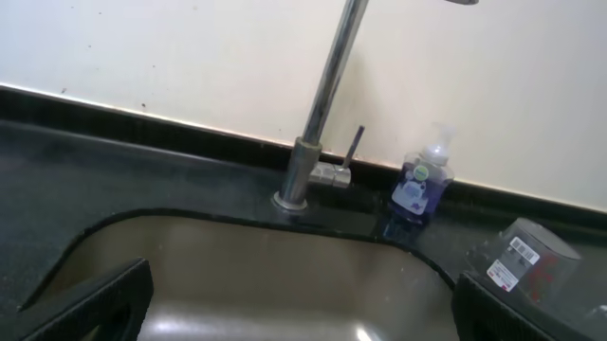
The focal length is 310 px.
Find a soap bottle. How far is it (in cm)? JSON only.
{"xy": [427, 174], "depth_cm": 47.6}
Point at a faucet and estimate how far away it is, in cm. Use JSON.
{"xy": [306, 170], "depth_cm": 39.3}
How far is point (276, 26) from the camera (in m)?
0.416
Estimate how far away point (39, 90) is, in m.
0.407
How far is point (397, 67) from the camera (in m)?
0.470
